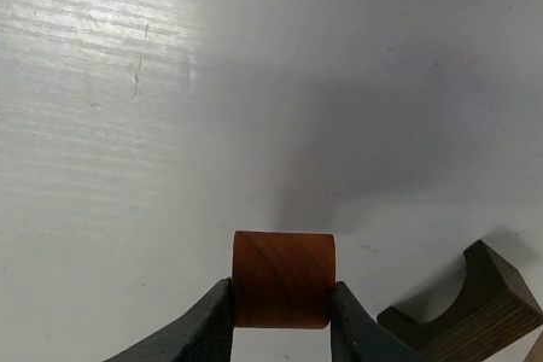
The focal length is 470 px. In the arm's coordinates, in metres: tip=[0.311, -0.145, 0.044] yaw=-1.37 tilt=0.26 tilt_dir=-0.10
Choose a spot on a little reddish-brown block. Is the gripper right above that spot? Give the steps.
Little reddish-brown block: pixel (284, 262)
Where the gripper would land: (282, 287)
Error right in the image ≈ 0.001 m
Error up in the image ≈ 0.013 m
Image right, in the arm's axes = (cos(yaw), sin(yaw)) = (cos(-1.37), sin(-1.37)) = (0.199, -0.980)
Image up, in the arm's axes = (-sin(yaw), cos(yaw)) = (0.980, 0.199)
Move = error right * image right + error up * image up = 0.001 * (0.199, -0.980) + 0.013 * (0.980, 0.199) = (0.013, 0.002) m
Target = tip + move = (0.311, -0.145) + (0.013, 0.002) = (0.324, -0.143) m
Length of the move = sqrt(0.013^2 + 0.002^2) = 0.013 m
Lined up (within 0.02 m)? 0.013 < 0.02, so yes
